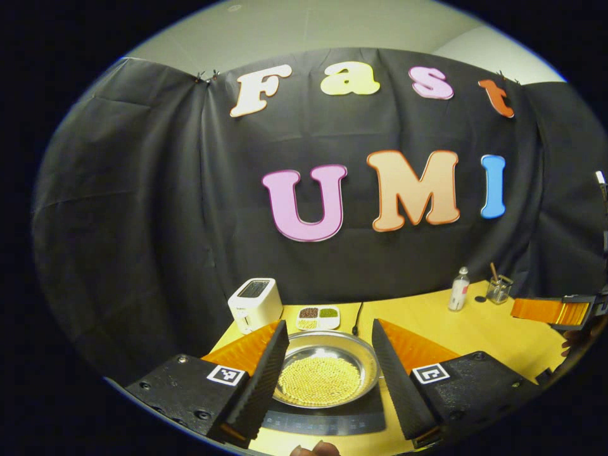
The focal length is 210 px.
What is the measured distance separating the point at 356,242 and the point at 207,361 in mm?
702

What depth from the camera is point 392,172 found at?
0.619m

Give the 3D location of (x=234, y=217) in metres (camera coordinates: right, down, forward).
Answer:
(-0.299, -0.050, 0.824)

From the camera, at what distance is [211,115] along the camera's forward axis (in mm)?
741

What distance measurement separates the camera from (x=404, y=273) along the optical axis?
0.725 m

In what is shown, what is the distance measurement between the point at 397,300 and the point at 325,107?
91.1cm

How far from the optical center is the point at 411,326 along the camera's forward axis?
21.22 inches

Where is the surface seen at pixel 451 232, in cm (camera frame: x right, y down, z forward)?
(57.3, 2.0, 63.7)

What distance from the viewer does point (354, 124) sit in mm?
622

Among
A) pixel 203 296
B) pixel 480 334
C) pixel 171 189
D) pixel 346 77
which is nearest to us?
pixel 480 334

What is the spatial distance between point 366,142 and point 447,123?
353 mm

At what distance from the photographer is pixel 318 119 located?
0.648 m

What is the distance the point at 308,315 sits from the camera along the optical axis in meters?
0.710

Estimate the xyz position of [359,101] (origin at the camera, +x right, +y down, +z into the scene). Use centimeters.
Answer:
(18.7, -53.6, 59.3)

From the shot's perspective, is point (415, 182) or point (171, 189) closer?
point (415, 182)

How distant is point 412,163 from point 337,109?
0.355 meters

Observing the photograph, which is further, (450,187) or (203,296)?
(203,296)

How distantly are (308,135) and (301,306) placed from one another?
0.770m

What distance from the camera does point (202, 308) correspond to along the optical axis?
79.6cm

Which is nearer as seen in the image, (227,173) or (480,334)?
(480,334)

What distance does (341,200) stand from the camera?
27.58 inches

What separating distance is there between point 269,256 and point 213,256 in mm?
293

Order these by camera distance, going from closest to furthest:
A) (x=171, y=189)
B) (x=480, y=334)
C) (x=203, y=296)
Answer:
(x=480, y=334), (x=171, y=189), (x=203, y=296)
